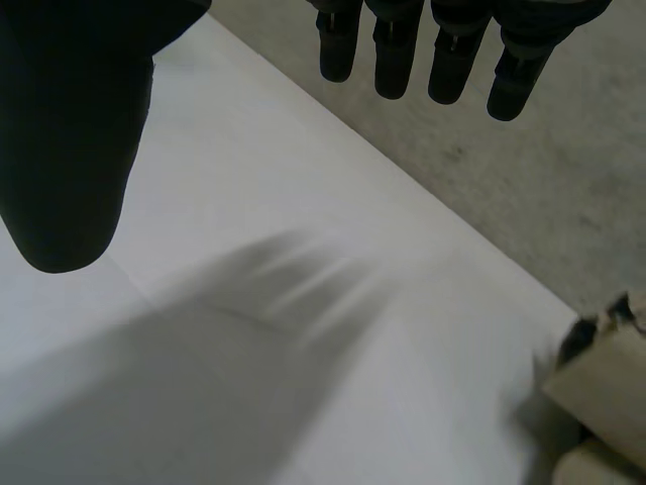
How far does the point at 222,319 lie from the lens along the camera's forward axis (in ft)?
0.638

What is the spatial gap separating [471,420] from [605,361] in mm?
85

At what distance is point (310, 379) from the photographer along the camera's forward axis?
19.7cm

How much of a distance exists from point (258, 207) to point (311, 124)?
0.948 feet

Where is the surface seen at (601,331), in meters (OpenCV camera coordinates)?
(0.187, 0.062, 0.261)

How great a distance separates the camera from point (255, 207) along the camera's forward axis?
0.289 meters

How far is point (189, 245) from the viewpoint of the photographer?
221mm

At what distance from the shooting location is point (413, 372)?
0.245 meters

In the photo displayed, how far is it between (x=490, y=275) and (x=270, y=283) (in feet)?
1.068

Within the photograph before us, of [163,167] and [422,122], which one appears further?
[422,122]

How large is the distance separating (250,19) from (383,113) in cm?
31.3

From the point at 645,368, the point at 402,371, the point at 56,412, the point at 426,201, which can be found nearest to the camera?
the point at 56,412

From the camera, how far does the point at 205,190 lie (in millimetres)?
270

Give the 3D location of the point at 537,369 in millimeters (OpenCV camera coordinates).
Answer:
(187, 111, 338)

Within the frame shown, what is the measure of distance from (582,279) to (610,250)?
0.180 feet

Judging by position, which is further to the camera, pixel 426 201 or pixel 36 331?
pixel 426 201

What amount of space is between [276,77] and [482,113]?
0.331m

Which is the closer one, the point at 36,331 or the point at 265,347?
the point at 36,331

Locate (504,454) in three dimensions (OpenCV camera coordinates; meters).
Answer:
(0.109, 0.126, 0.232)

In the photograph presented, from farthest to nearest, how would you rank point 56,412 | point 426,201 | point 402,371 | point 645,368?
1. point 426,201
2. point 402,371
3. point 645,368
4. point 56,412

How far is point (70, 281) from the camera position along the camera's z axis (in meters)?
0.165

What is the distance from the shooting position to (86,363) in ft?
0.474

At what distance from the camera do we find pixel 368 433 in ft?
0.630
